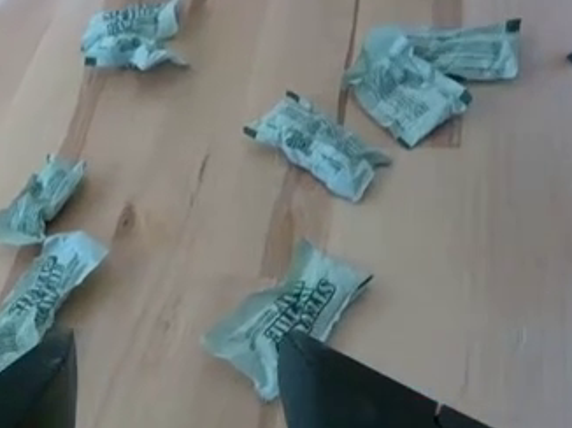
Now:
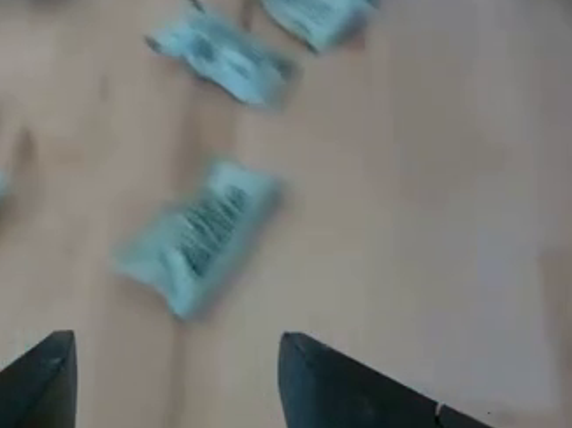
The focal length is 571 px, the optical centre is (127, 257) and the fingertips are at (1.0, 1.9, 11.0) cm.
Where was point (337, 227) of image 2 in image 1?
[424, 324]
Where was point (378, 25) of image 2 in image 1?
[473, 124]
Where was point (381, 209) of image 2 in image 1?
[470, 311]
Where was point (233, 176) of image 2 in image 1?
[322, 265]
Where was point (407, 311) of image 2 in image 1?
[493, 417]
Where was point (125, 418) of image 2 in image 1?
out of view
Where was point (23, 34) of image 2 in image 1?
[130, 113]
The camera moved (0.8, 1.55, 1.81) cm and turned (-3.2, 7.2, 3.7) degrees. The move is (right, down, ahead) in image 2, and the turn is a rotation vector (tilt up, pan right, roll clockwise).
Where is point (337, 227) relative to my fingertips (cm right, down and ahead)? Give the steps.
Same point in image 1: (424, 324)
Lens distortion: small
Corrected for the turn = (424, 324) rotated by (3.2, -7.2, -3.7) degrees = (339, 273)
Shift in y = 273 − 227 = 46 px
Pixels from centre = 273 − 257 = 16 px
Depth = (focal length × move down − pixels from centre × move ahead) / shift = (571 × 1.55 − 16 × 1.81) / 46 = (885.05 − 28.96) / 46 = 856.09 / 46 = 18.6 cm
Right of the camera = (x − centre x) × depth / focal length = (337 − 127) × 18.6 / 571 = 6.8 cm
Down from the camera = (y − centre y) × depth / focal length = (227 − 257) × 18.6 / 571 = -1.0 cm
From the fingertips = (right, down, depth) − fingertips = (6.8, -1.0, 18.6) − (1.0, 1.9, 11.0) = (5.8, -2.9, 7.6) cm
Would the fingertips close on that exact spot? no
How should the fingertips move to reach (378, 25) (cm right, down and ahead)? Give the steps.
Same point in image 1: (473, 124)
Lens distortion: small
Corrected for the turn = (473, 124) rotated by (3.2, -7.2, -3.7) degrees = (376, 81)
Shift in y = 81 − 25 = 56 px
Pixels from centre = 81 − 257 = -176 px
Depth = (focal length × move down − pixels from centre × move ahead) / shift = (571 × 1.55 − (-176) × 1.81) / 56 = (885.05 − (-318.56)) / 56 = 1203.61 / 56 = 21.5 cm
Right of the camera = (x − centre x) × depth / focal length = (378 − 127) × 21.5 / 571 = 9.5 cm
Down from the camera = (y − centre y) × depth / focal length = (25 − 257) × 21.5 / 571 = -8.7 cm
From the fingertips = (right, down, depth) − fingertips = (9.5, -8.7, 21.5) − (1.0, 1.9, 11.0) = (8.5, -10.6, 10.5) cm
Would the fingertips close on that exact spot? no
